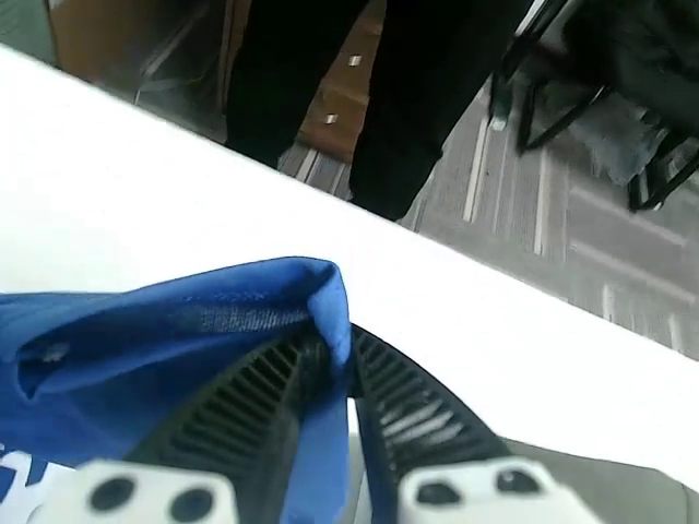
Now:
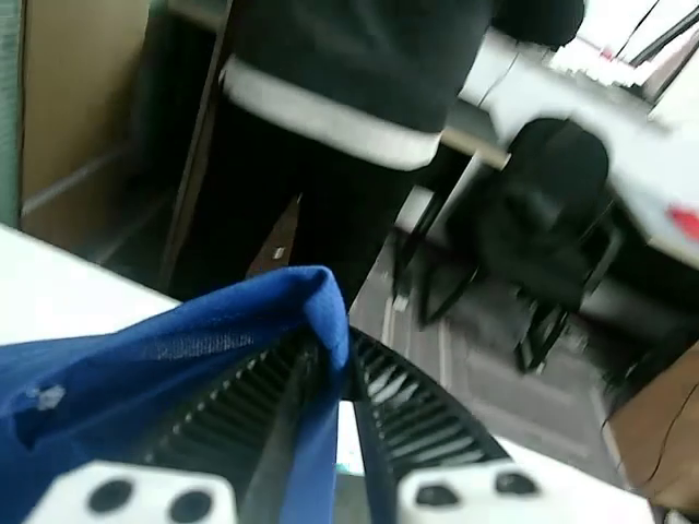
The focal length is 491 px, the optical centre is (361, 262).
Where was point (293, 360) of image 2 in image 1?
on the gripper
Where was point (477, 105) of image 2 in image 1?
out of view
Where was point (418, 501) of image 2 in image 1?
on the gripper
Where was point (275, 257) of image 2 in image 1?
[352, 63]
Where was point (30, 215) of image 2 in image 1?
[58, 8]
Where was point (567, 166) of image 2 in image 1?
out of view
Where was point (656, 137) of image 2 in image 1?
out of view
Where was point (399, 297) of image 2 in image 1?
[495, 118]
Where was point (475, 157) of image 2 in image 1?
out of view
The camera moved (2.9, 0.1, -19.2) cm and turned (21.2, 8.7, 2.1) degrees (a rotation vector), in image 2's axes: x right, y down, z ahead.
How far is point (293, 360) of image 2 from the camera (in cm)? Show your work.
In image 1: it moves with the camera, so can't triangulate
Depth by eye ≈ 12.0 cm
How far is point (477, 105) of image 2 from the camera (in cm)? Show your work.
In image 1: out of view, so can't triangulate
Depth by eye ≈ 188.6 cm
